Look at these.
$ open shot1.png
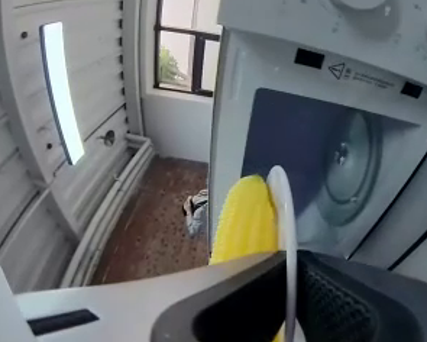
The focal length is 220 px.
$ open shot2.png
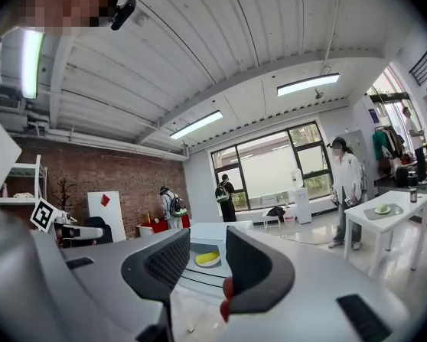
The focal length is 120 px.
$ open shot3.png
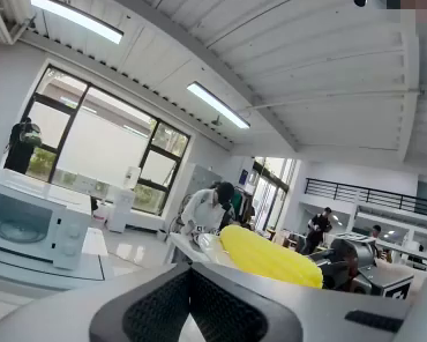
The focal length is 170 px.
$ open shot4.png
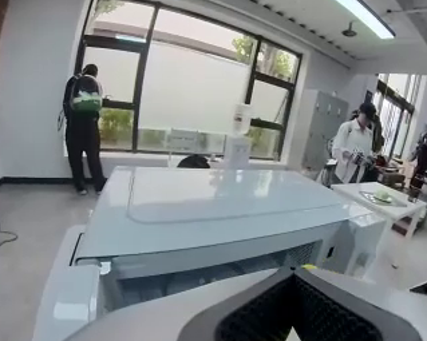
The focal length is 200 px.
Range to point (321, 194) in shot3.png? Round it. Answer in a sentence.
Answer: Measured from the camera, point (321, 194) in shot3.png is 6.3 m away.
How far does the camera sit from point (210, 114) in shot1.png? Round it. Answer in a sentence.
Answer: Measured from the camera, point (210, 114) in shot1.png is 3.4 m away.
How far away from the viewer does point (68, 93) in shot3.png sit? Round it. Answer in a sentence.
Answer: In camera coordinates, point (68, 93) in shot3.png has a depth of 2.6 m.
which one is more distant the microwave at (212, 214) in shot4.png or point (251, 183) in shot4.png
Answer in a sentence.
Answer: Of the microwave at (212, 214) in shot4.png and point (251, 183) in shot4.png, the more remote from the camera is point (251, 183) in shot4.png.
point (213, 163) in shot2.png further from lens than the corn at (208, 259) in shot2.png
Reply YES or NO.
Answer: YES
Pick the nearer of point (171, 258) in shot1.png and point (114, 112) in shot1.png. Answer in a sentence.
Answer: The nearer to the camera, of point (171, 258) in shot1.png and point (114, 112) in shot1.png, is point (171, 258) in shot1.png.
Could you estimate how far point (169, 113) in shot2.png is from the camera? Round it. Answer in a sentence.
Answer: Point (169, 113) in shot2.png appears at a camera distance of 2.1 m.
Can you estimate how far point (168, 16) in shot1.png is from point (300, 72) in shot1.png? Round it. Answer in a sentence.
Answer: The direct distance between point (300, 72) in shot1.png and point (168, 16) in shot1.png works out to 3.6 m.
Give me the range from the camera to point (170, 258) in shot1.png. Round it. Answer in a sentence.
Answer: Point (170, 258) in shot1.png has a depth from the camera of 2.8 m.
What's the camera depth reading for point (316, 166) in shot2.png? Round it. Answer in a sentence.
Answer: Measured from the camera, point (316, 166) in shot2.png is 2.7 m away.
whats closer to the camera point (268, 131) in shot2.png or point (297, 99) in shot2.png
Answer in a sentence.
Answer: Measured from the camera, the closer of point (268, 131) in shot2.png and point (297, 99) in shot2.png is point (297, 99) in shot2.png.
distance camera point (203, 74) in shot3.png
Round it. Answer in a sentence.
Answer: The camera depth at point (203, 74) in shot3.png is 2.4 m.
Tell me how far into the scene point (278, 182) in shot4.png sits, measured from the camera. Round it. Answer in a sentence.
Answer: Point (278, 182) in shot4.png lies at roughly 0.4 m from the camera.
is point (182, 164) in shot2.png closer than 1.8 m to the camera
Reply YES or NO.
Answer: NO
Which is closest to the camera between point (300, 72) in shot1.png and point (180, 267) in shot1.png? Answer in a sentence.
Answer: Looking at point (300, 72) in shot1.png and point (180, 267) in shot1.png, the camera sits closer to point (300, 72) in shot1.png.
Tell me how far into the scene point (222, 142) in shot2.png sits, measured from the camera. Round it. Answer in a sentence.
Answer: The camera sees point (222, 142) in shot2.png at a depth of 3.7 m.
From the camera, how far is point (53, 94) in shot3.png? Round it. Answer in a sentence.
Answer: Point (53, 94) in shot3.png appears at a camera distance of 2.4 m.
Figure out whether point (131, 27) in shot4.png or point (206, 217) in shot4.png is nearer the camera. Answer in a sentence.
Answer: Comparing point (206, 217) in shot4.png and point (131, 27) in shot4.png, the smaller distance from the camera belongs to point (206, 217) in shot4.png.
